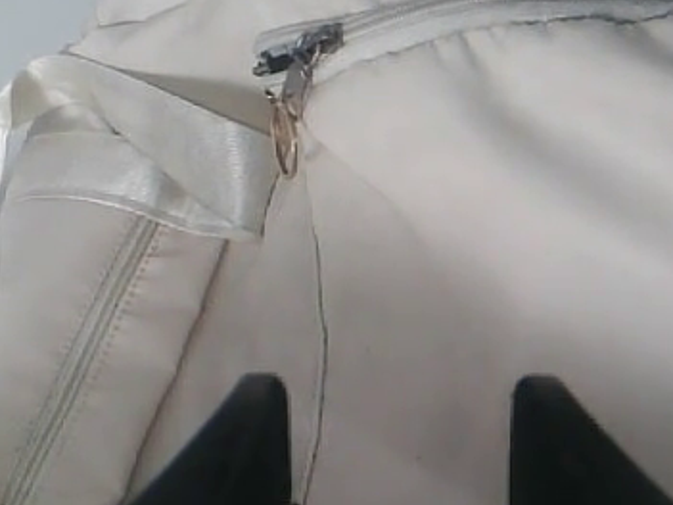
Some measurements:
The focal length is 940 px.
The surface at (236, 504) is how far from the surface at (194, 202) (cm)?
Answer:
29.5 centimetres
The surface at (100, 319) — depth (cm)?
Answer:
37.9 centimetres
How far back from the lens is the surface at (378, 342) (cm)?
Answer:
34.3 centimetres
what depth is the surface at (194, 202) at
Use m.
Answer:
0.394 metres
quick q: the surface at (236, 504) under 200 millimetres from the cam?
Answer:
Yes
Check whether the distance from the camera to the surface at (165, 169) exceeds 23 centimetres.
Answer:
Yes
